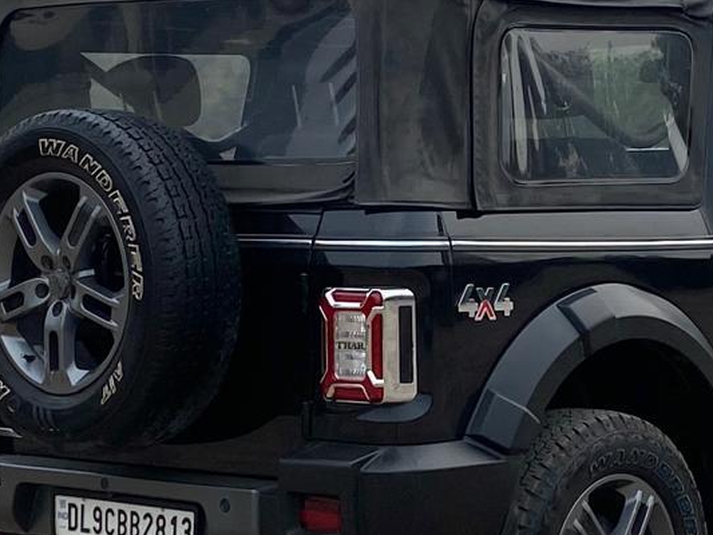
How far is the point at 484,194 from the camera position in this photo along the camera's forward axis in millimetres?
5331

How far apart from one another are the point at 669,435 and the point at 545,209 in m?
0.91

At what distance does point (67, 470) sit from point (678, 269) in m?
1.67

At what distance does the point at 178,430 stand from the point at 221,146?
0.79 metres

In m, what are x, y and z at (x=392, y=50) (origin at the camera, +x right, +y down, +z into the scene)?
(0.09, -0.52, 5.26)

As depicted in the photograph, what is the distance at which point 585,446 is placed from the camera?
5315 millimetres

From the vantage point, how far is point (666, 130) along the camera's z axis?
588 centimetres

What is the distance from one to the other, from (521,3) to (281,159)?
2.39 ft

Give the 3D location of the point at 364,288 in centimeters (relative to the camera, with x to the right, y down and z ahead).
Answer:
(2, 5, 507)

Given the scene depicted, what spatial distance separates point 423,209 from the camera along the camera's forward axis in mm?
5169

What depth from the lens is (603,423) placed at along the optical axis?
5.43 metres

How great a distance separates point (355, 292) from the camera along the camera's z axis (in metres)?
5.03

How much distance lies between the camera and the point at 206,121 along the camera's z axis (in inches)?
222

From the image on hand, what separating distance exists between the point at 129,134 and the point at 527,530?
1.33 m

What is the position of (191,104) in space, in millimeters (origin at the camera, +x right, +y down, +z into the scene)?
(-423, -419, 5696)

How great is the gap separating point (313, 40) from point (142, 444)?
1.08 meters

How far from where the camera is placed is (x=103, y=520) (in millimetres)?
5473

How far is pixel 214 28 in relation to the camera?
5636 mm
